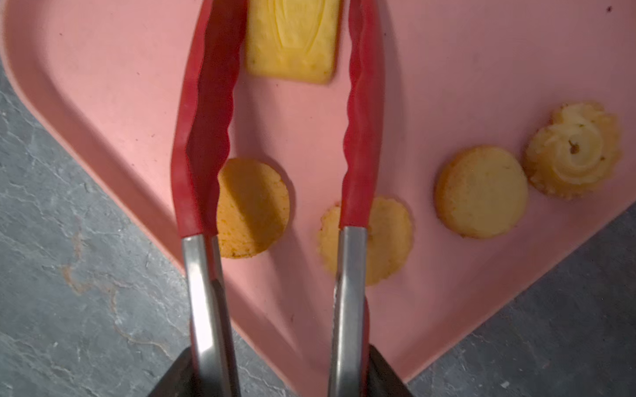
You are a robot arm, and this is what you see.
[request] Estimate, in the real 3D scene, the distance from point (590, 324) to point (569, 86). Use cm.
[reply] 11.9 centimeters
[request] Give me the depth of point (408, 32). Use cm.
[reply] Maybe 12.8 centimeters.
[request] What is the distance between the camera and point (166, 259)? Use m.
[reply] I'd say 0.128 meters.
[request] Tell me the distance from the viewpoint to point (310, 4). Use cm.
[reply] 11.0 centimeters.
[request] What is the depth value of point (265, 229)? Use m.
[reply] Maybe 0.125 meters.
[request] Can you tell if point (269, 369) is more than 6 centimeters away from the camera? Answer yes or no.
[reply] yes
